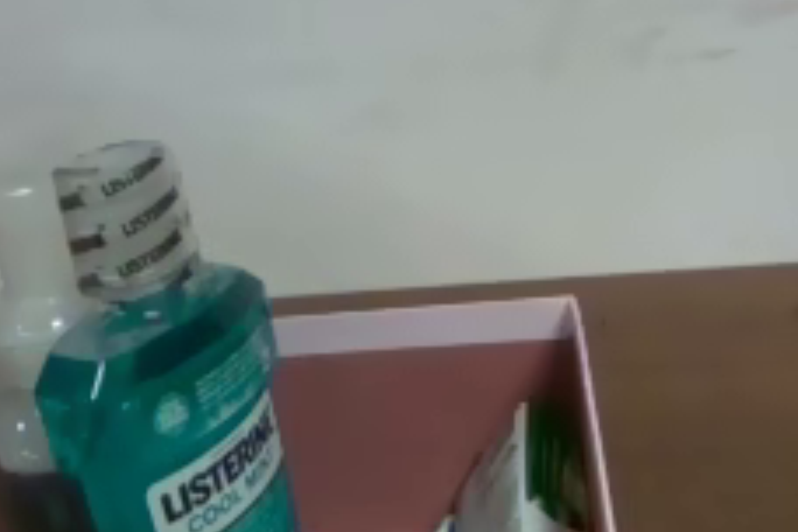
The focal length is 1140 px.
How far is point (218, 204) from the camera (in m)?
0.632
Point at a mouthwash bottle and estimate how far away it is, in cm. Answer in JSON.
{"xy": [155, 400], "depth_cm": 28.9}
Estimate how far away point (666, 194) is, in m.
0.598
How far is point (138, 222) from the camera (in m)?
0.278
